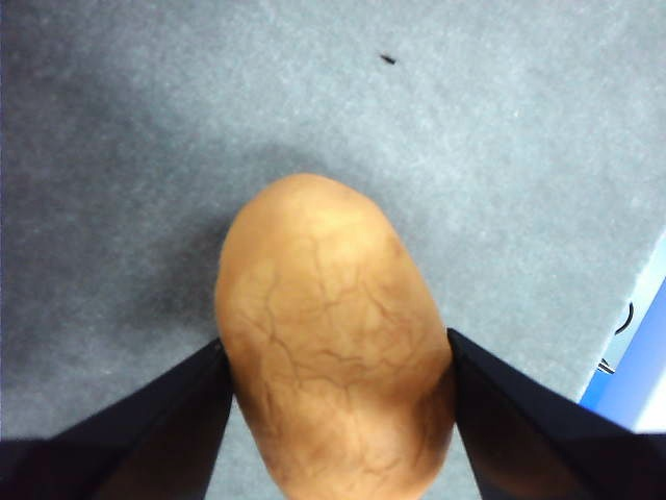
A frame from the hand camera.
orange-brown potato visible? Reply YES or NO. YES.
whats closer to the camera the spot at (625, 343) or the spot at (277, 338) Pretty sure it's the spot at (277, 338).
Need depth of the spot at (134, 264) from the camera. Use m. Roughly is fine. 0.15 m, roughly.
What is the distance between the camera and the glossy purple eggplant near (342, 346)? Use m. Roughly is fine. I can't answer that: there isn't a glossy purple eggplant in the photo.
